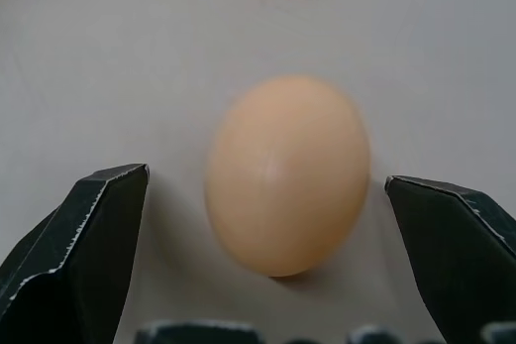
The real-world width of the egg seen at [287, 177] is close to 3.8 centimetres.
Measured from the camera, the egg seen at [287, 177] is 8.3 centimetres away.
